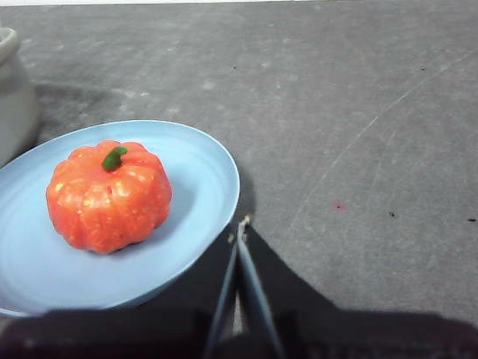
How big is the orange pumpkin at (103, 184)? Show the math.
Physical span ≈ 7.4 cm
Opposite edges: (90, 147), (126, 245)
Apparent span = sqrt((126 - 90)^2 + (245 - 147)^2) = 104 px
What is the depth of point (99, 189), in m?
0.242
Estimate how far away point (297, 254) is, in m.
0.263
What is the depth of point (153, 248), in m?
0.271
